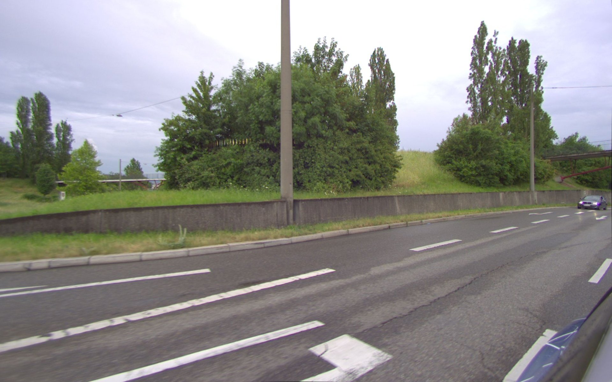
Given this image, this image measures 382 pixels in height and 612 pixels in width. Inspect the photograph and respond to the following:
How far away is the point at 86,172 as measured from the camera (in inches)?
2360

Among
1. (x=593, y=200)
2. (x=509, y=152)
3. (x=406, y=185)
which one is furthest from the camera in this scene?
(x=593, y=200)

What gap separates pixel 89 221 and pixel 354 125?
12.9 metres

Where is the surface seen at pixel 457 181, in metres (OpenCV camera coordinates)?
(12.60, -0.46, 25.64)

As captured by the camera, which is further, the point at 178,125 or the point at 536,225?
the point at 178,125

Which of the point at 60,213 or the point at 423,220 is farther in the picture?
the point at 423,220

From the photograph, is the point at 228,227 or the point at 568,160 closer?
the point at 228,227

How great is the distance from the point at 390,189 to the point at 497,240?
8.35 m

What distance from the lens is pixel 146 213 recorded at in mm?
9143

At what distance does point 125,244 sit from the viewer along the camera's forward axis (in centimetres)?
774

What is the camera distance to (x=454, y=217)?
1682 centimetres

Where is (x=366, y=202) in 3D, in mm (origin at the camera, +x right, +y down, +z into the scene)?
(2921, 652, 14332)

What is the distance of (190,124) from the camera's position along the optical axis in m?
17.6

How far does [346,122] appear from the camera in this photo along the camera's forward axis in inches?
684

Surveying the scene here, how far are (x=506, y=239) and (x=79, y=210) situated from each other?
12823mm

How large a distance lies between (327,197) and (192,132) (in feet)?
30.0

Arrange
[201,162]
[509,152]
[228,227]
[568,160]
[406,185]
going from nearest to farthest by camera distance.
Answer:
1. [228,227]
2. [201,162]
3. [406,185]
4. [509,152]
5. [568,160]

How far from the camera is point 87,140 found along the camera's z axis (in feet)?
202

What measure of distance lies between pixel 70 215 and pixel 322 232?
24.4 ft

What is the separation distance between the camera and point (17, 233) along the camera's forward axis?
29.3 feet

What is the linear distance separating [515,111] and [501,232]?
42.3 metres

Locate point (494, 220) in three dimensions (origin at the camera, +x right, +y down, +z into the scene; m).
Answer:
(9.91, 1.63, 16.24)

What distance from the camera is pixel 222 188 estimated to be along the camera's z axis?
1393 cm
